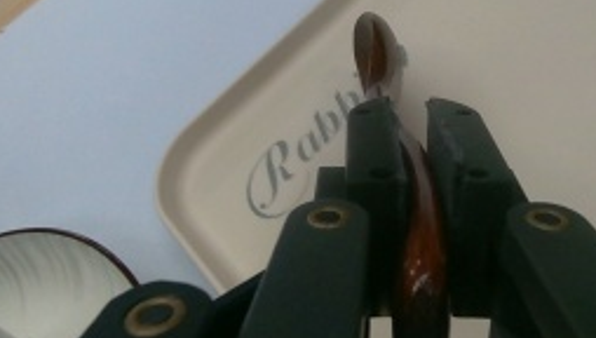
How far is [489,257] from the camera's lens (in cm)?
8.2

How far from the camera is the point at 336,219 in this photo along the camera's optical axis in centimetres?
8.1

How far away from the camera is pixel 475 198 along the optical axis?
0.081m

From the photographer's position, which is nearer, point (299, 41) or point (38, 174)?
point (299, 41)

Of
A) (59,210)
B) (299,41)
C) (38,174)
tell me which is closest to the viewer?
(299,41)

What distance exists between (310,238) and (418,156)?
38mm

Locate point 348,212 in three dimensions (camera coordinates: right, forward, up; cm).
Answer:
(0.8, 8.0, -0.7)

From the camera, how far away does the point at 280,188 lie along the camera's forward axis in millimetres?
222

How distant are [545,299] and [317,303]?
28 millimetres

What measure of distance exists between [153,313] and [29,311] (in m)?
0.200

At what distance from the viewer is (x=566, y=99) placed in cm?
18.5

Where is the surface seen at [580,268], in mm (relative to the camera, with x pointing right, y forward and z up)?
(37, 62, -13)

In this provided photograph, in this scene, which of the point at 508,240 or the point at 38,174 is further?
the point at 38,174

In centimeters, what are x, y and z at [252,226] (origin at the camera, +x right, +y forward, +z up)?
(-1.8, 21.9, -2.4)

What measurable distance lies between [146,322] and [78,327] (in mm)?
178

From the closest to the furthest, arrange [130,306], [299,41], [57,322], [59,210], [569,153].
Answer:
[130,306], [569,153], [57,322], [299,41], [59,210]

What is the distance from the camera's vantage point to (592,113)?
178 mm

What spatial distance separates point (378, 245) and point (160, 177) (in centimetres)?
17.0

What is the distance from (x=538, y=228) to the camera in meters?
0.071

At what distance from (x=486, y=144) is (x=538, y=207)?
0.019m

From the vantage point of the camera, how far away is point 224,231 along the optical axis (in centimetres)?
22.3

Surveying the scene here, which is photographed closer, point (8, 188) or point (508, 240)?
point (508, 240)

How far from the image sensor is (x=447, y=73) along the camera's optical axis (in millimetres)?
214
